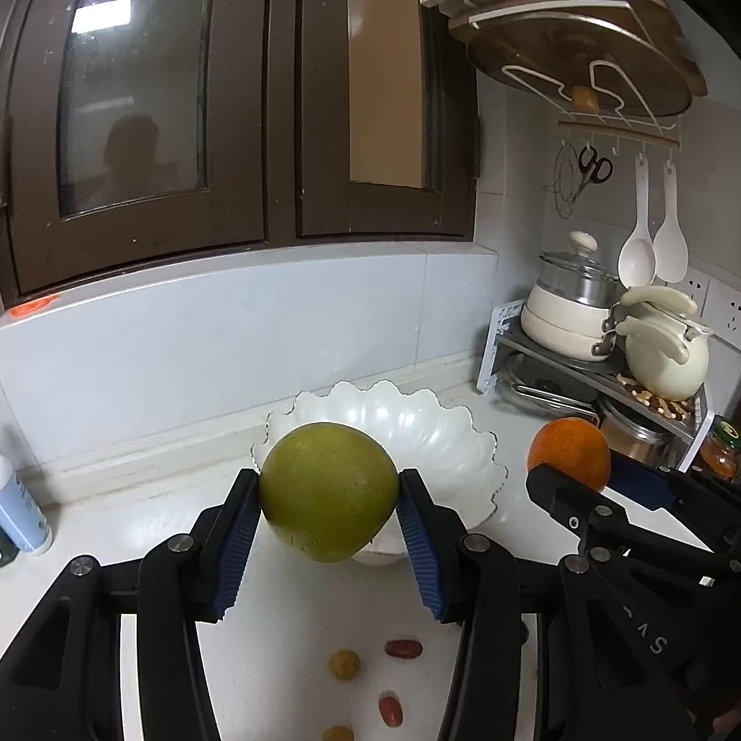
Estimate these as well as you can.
Wider than 10 centimetres? I mean the yellow-green round fruit at (326, 482).
Nope.
So how far away from us is the large white scalloped bowl in this picture, in centimeters?
Roughly 46.4 centimetres.
